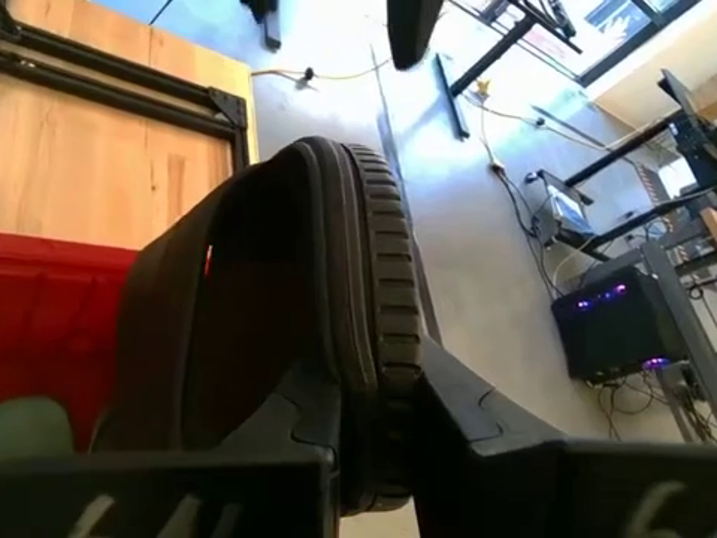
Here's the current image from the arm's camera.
What's the depth to pixel (73, 432)?
A: 689 mm B: 408 mm
B
I'd like to know how much farther pixel (514, 310) is than pixel (299, 174) from where the camera is.
A: 1268 mm B: 5196 mm C: 10516 mm D: 2567 mm
D
Determine whether pixel (498, 35) is positioned at a distance of less than 9000 mm from the camera.
A: No B: Yes
B
distance from camera to pixel (342, 434)?
A: 83 mm B: 362 mm C: 222 mm D: 136 mm
A
